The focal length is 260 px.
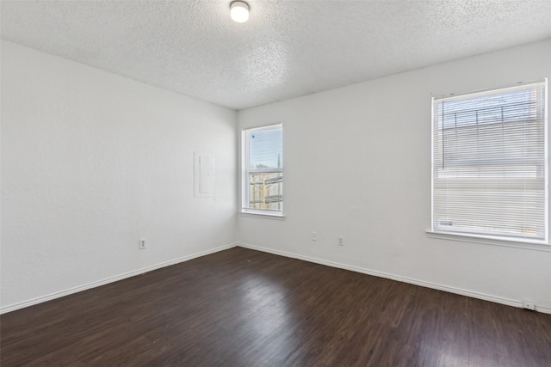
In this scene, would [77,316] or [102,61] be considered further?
[102,61]

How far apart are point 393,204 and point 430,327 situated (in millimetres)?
1455

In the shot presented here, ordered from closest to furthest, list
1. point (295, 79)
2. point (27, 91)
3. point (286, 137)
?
point (27, 91) < point (295, 79) < point (286, 137)

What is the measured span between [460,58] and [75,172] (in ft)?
14.8

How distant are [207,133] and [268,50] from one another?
214cm

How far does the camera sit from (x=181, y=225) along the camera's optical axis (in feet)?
13.3

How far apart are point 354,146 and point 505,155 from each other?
1608 millimetres

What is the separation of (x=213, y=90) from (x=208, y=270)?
264cm

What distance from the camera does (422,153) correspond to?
310cm

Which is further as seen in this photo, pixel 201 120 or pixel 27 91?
pixel 201 120

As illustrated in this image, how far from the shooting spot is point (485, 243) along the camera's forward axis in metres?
2.71

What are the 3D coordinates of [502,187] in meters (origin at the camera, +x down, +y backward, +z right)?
(0.04, -2.69, 2.37)

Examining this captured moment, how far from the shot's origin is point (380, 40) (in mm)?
2518

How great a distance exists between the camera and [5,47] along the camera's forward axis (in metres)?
2.47

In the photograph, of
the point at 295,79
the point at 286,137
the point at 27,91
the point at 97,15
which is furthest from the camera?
the point at 286,137

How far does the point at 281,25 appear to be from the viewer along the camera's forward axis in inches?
89.0

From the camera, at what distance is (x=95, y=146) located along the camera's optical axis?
3.10m

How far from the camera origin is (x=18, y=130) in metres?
2.55

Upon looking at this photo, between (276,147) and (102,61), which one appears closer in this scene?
(102,61)

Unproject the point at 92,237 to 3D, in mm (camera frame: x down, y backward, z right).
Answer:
(647, -3072, -2182)

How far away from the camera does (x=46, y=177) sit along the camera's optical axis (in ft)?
8.94

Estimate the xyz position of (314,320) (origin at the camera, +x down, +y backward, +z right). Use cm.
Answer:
(124, -233, 35)

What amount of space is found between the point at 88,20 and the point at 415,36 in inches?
116
